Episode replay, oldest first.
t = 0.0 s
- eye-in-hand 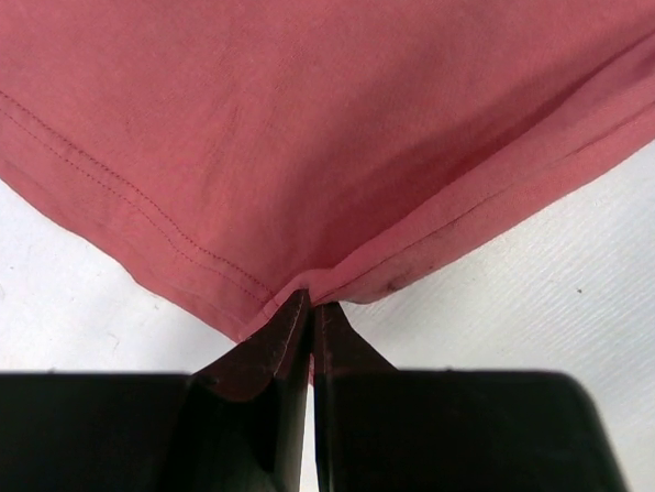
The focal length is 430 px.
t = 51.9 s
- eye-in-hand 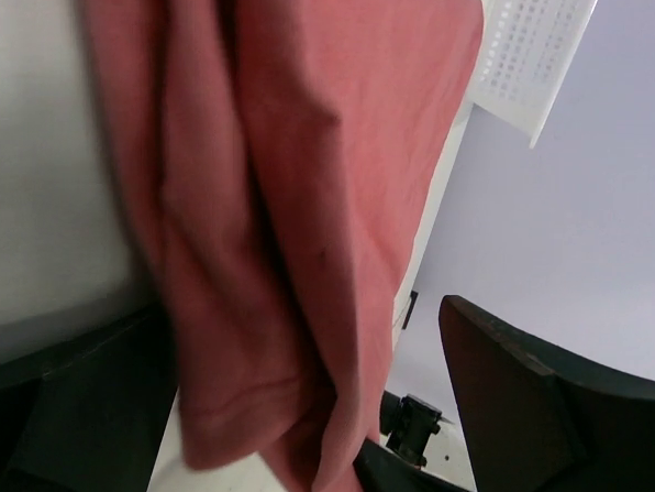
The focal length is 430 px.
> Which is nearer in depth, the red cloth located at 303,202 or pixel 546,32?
The red cloth located at 303,202 is the nearer one.
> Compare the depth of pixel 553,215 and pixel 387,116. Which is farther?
Pixel 553,215 lies farther out.
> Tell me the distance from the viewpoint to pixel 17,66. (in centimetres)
Around 7.4cm.
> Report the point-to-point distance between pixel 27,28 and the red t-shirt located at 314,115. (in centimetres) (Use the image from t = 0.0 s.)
I get 10.2cm.
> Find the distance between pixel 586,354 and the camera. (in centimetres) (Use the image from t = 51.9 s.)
Estimated at 81.0cm.
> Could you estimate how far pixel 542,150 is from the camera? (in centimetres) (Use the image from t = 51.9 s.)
72.9cm from the camera.
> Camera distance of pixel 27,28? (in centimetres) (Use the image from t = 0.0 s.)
Estimated at 14.7cm.
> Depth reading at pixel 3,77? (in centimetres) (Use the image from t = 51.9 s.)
Estimated at 7.3cm.
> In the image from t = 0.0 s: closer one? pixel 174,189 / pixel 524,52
Pixel 524,52, by the look of it.
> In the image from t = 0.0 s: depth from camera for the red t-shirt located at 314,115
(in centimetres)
Roughly 15.3cm.
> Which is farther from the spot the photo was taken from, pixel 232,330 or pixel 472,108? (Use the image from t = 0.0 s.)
Looks like pixel 232,330.
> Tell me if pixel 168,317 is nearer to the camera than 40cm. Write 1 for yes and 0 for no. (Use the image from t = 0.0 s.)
1
